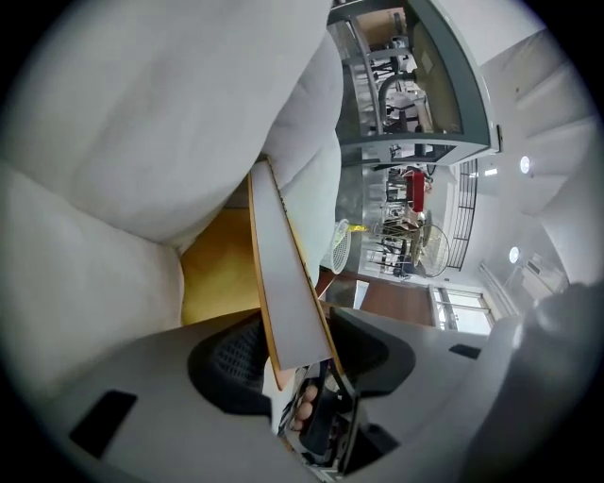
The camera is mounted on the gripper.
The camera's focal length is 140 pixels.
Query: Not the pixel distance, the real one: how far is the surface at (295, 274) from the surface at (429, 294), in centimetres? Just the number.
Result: 93.7
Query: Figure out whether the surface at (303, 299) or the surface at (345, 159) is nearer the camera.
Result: surface at (303, 299)
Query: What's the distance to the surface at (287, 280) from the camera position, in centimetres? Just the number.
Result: 9.3
